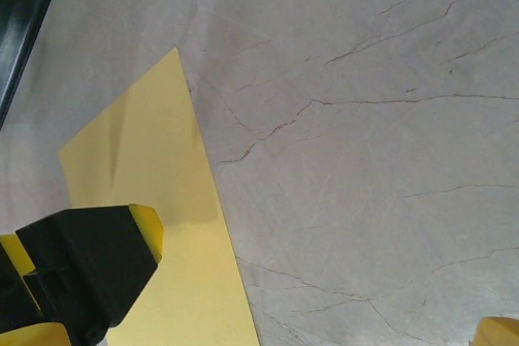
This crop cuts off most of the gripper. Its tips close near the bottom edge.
How far must the end effector move forward until its tips are level with the paper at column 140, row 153? About 18.3 cm.
Looking at the image, does the paper sit to the right of the end effector? No.
